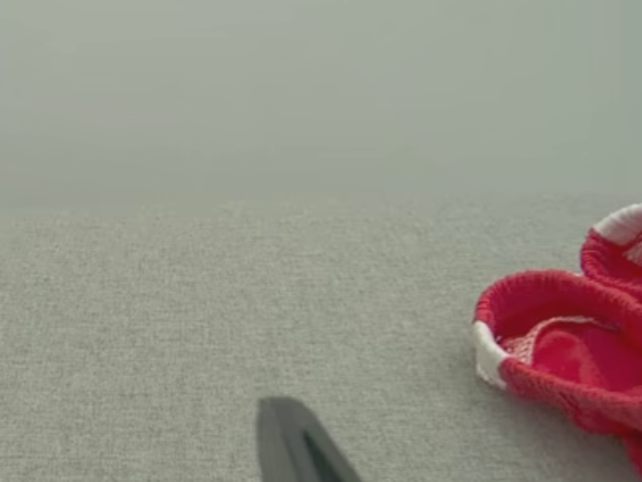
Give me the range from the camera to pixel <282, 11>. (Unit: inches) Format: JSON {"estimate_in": 27.3}
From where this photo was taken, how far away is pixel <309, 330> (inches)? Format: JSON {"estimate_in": 12.5}
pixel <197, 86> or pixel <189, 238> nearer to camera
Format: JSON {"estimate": "pixel <189, 238>"}
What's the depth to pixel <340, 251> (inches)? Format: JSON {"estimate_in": 15.3}
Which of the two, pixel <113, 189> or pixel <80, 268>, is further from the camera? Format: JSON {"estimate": "pixel <113, 189>"}
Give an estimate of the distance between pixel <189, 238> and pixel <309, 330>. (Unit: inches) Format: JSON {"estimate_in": 4.0}
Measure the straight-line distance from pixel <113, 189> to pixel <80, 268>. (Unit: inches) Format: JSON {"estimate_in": 15.6}
